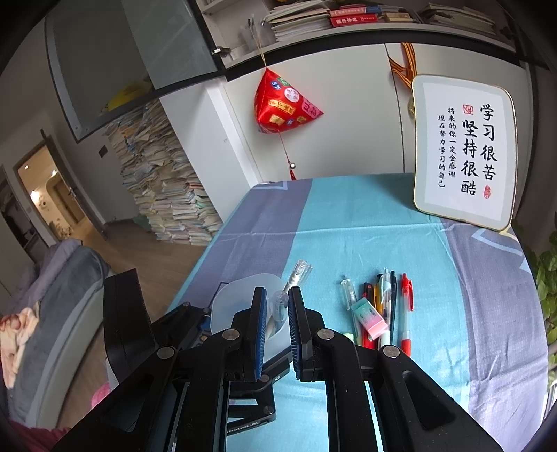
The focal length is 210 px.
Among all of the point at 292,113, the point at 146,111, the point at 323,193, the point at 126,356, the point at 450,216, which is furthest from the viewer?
the point at 146,111

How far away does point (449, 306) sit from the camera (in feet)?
0.600

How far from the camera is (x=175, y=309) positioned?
0.203 m

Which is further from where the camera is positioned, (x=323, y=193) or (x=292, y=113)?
(x=292, y=113)

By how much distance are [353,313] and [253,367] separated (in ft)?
0.597

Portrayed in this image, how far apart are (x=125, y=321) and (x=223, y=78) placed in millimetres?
766

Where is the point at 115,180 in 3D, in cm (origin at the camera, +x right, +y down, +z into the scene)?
(-185.1, -65.5, 189.4)

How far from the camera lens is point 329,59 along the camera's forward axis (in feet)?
1.383

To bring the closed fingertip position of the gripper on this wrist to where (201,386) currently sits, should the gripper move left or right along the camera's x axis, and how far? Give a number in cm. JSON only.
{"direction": "left", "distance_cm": 2.4}

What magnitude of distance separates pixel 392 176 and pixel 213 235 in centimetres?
104.0

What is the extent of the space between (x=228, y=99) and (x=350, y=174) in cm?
48.4

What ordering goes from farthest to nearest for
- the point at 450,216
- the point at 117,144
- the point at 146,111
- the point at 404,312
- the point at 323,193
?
the point at 117,144, the point at 146,111, the point at 323,193, the point at 450,216, the point at 404,312

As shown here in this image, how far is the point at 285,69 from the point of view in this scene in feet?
1.574

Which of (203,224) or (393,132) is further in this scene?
(203,224)

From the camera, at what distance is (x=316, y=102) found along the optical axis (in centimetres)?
52.8

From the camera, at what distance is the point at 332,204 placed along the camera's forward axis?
39.9cm

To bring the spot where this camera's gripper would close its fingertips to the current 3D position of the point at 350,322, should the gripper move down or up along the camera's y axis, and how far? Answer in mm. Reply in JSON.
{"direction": "down", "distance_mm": 62}

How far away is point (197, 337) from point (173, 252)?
1432 mm

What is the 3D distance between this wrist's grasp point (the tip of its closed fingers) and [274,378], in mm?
76

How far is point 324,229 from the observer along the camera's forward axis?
0.355 m

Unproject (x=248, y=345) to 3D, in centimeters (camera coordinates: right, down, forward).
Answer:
(-1.1, 4.1, 7.4)

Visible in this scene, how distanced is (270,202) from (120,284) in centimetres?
39.3

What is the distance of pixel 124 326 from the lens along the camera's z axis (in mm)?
75

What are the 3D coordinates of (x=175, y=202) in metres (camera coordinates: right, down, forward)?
(-0.614, -0.213, 1.190)

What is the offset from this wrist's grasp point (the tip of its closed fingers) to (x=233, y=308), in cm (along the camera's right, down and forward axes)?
(-3.9, 2.6, 5.0)

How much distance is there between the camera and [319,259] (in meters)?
0.311
